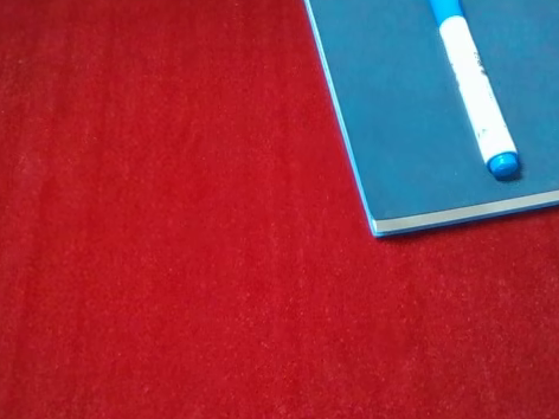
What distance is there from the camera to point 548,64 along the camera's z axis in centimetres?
42.3

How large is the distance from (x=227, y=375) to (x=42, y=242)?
0.13 metres

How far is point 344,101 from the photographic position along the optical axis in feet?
1.37

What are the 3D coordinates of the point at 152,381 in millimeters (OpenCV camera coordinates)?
(-63, 85, 351)

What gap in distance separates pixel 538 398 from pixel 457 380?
0.25 m

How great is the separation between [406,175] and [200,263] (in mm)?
121

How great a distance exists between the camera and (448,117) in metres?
0.41

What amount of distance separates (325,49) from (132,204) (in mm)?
149

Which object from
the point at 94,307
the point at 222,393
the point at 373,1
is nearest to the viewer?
the point at 222,393

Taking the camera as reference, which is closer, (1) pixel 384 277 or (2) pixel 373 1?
(1) pixel 384 277

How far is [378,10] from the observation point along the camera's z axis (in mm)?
451

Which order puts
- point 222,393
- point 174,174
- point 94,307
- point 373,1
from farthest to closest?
point 373,1 → point 174,174 → point 94,307 → point 222,393

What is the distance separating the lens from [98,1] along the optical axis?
49.0cm

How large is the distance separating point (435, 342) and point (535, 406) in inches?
9.84

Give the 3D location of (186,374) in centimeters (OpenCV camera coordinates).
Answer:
(-4.6, 8.2, 35.2)

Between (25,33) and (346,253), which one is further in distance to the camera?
(25,33)

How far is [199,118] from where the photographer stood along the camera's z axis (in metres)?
0.43

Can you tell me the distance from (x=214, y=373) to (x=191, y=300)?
0.04 m

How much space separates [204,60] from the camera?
459mm

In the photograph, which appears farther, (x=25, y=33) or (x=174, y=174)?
(x=25, y=33)

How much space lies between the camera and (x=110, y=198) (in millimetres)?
408

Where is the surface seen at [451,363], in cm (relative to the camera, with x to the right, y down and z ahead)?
(8.4, 7.5, 35.0)

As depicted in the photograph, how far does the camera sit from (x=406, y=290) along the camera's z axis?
0.37 meters
